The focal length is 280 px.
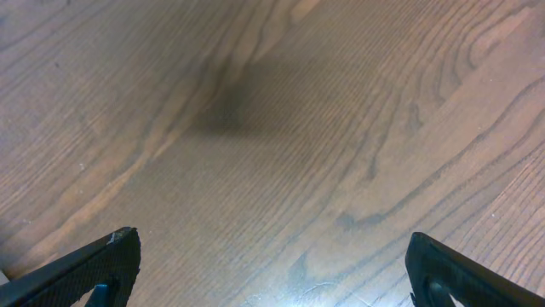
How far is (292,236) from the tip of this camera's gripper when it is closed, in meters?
0.19

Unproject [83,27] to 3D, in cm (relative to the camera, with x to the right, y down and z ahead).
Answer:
(-23.2, -15.5, 34.0)

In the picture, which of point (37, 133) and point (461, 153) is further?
point (37, 133)

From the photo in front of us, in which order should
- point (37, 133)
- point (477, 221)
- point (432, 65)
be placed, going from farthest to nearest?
point (37, 133)
point (432, 65)
point (477, 221)

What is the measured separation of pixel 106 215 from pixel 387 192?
0.30 m

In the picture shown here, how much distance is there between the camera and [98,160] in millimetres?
306

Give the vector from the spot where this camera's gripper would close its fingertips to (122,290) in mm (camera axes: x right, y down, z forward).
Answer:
(-46, 8, -9)

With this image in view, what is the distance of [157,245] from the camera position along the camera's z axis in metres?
0.28

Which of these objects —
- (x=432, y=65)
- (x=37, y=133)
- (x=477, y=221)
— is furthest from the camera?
(x=37, y=133)

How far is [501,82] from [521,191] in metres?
0.11

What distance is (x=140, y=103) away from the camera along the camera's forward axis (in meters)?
0.32

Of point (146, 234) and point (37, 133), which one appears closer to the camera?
point (146, 234)

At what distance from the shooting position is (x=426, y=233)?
10.59 inches

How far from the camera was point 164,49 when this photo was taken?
1.067ft

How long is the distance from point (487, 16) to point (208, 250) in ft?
1.29

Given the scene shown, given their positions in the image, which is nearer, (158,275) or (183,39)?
(158,275)

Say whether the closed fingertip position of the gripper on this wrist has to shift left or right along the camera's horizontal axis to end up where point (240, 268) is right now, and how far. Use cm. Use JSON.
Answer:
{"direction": "left", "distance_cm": 2.9}

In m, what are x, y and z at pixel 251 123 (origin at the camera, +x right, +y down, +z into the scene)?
(-0.020, -0.032, 0.301)

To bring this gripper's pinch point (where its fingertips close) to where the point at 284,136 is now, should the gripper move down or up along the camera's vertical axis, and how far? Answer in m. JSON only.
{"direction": "up", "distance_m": 0.052}

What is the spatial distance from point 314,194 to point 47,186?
29.5 centimetres

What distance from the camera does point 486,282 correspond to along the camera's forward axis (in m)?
0.06

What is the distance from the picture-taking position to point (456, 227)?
10.56 inches

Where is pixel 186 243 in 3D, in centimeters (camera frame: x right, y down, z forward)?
(-8.6, 9.4, 28.3)

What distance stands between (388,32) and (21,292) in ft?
1.15

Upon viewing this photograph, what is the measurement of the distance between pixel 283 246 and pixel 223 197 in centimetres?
7.9

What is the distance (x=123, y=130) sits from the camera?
0.31 meters

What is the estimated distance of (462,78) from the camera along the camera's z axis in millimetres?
293
